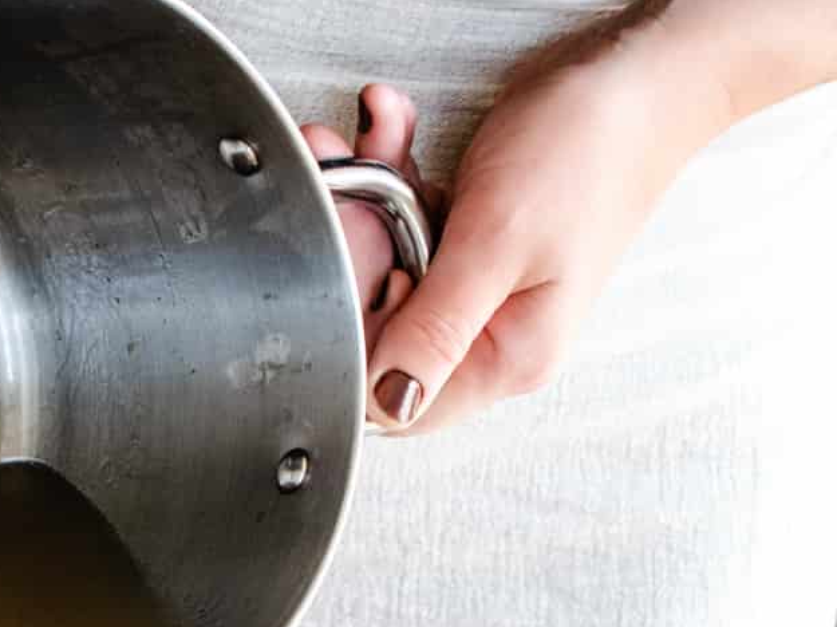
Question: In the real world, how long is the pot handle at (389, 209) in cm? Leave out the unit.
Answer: 9.0

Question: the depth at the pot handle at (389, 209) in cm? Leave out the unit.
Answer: 108.8

